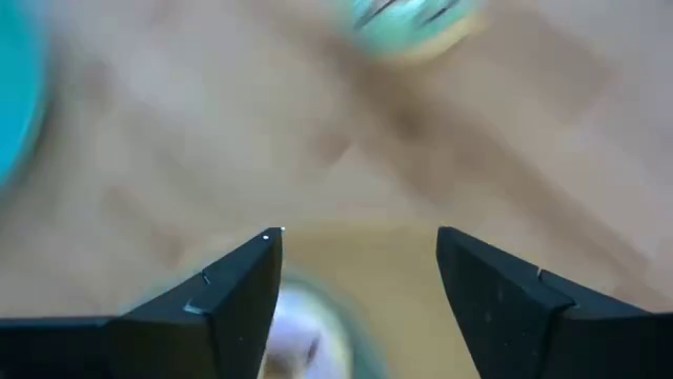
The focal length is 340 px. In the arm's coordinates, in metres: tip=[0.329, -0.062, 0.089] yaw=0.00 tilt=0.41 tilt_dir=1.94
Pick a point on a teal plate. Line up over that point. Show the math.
Teal plate: pixel (22, 41)
Spot straight below the gripper: (377, 223)
Offset right in the picture ≈ -0.233 m
Offset up in the picture ≈ 0.118 m
Picture right, in the arm's axes = (cos(yaw), sin(yaw)) = (cos(0.00), sin(0.00)) = (1.000, 0.000)
Picture up, in the arm's axes = (-sin(yaw), cos(yaw)) = (0.000, 1.000)
Move = offset right × picture right + offset up × picture up = -0.233 × (1.000, 0.000) + 0.118 × (0.000, 1.000) = (-0.233, 0.118) m
Goal = tip + move = (0.329, -0.062) + (-0.233, 0.118) = (0.096, 0.056) m
Distance to move = √((-0.233)² + 0.118²) = 0.261 m
Lined up to begin with (within 0.02 m)? 0.261 ≥ 0.02, so no
